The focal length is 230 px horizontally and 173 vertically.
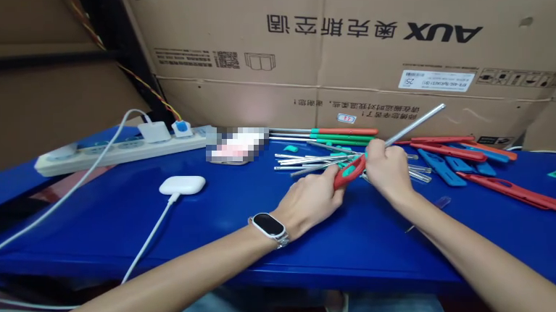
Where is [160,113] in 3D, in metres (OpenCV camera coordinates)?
(-0.267, -0.135, 0.619)

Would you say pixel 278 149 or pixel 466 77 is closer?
pixel 466 77

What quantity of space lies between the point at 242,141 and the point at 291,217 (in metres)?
0.30

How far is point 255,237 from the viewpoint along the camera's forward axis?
27.6cm

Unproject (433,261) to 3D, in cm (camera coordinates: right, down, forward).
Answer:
(21.4, 19.3, 29.4)

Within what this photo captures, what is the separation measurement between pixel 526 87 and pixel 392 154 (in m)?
0.40

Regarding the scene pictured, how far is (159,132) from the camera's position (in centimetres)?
52.3

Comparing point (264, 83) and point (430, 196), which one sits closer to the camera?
point (430, 196)

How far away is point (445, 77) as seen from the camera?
1.290 ft

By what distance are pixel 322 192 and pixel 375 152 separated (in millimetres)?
101

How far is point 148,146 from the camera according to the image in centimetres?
52.1

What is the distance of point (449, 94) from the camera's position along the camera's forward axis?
41.9cm

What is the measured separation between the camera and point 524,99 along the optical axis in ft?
1.28

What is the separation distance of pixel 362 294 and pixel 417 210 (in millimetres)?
255

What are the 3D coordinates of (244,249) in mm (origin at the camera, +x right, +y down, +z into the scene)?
(-31, 128, 264)

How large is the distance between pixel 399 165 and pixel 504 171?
35.9 centimetres

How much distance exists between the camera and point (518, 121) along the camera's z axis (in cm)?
42.6

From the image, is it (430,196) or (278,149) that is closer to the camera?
(430,196)

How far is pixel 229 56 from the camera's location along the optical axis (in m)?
0.48

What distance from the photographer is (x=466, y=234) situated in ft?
0.74

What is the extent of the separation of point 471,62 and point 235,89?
19.16 inches
